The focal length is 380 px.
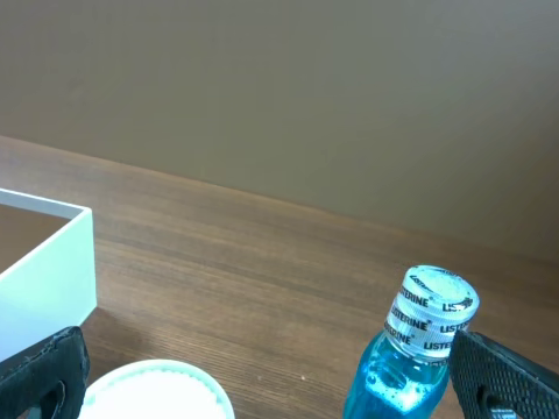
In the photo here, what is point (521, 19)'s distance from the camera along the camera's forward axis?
0.48 meters

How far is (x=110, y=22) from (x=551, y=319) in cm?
72.9

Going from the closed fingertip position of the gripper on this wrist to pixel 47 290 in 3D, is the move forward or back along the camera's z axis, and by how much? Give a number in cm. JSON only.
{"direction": "forward", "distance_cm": 17.3}

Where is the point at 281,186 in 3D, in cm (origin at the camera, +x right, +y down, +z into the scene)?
(0.3, -3.8, 63.2)

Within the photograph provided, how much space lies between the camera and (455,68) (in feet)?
1.69

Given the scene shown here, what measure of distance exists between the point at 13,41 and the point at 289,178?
19.47 inches

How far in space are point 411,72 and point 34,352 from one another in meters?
0.56

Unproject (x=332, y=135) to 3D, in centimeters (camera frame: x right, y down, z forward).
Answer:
(8.1, -11.4, 58.3)

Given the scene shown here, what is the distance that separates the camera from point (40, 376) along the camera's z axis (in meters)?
0.07

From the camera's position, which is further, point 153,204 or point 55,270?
point 153,204

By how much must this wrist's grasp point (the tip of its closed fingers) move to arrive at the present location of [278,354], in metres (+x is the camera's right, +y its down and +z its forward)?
(0.000, 0.095, 0.242)

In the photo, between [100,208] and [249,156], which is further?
[249,156]

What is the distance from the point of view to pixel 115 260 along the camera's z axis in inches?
16.37

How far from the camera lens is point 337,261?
495mm

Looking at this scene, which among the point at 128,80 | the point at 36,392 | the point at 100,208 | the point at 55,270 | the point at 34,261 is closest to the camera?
the point at 36,392

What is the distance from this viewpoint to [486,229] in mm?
607

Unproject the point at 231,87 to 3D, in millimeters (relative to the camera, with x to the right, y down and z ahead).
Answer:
(-74, -186, 575)

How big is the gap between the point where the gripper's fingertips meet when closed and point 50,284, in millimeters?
243

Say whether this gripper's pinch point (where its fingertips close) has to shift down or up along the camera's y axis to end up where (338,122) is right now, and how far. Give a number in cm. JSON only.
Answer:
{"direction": "up", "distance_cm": 16.6}

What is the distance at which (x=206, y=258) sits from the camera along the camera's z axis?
44.9 cm

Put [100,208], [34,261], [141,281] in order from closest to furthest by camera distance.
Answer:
1. [34,261]
2. [141,281]
3. [100,208]

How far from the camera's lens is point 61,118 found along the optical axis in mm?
641

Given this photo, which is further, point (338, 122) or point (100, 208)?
point (338, 122)

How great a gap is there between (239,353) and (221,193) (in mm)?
330

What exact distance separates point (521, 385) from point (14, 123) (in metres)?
0.80

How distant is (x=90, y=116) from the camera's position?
0.63 m

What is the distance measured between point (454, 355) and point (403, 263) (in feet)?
1.47
